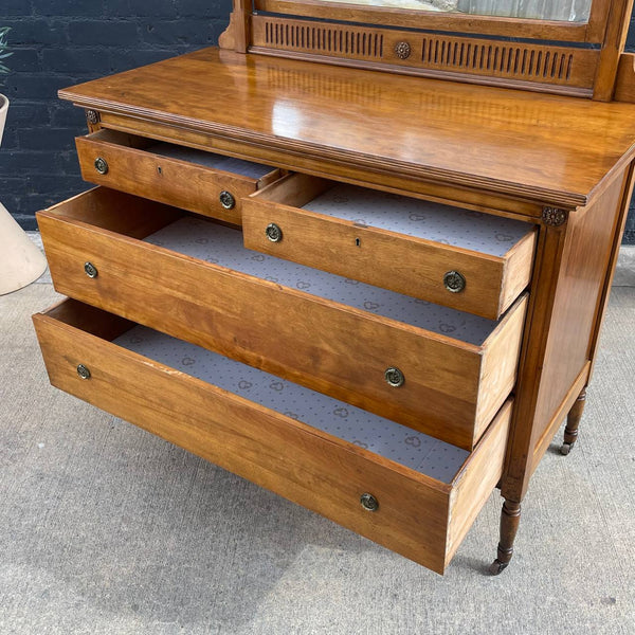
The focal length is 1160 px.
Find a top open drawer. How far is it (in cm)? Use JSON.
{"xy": [395, 241], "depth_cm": 213.4}
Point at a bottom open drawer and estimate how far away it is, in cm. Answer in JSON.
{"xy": [279, 431], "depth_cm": 232.2}
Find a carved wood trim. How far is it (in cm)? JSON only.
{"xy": [428, 54], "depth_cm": 261.4}
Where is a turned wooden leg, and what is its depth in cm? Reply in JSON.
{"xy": [506, 536], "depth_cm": 248.2}
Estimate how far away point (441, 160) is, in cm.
216.8
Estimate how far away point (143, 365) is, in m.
2.499
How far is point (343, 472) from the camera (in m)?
2.269
